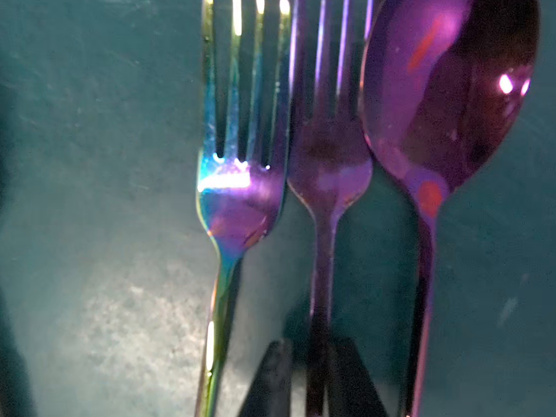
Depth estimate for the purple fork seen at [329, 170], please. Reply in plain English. Close to 8.9 centimeters.
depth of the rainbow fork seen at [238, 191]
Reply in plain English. About 9.1 centimeters.
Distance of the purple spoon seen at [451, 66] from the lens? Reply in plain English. 7.7 centimeters, roughly.
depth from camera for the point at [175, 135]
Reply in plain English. I'd say 9.7 centimeters.
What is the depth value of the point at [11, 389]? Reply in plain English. It's roughly 11.5 centimeters from the lens.
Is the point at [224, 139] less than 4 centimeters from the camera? no
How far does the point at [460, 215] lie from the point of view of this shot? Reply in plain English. The point at [460, 215] sits about 9.3 centimeters away.
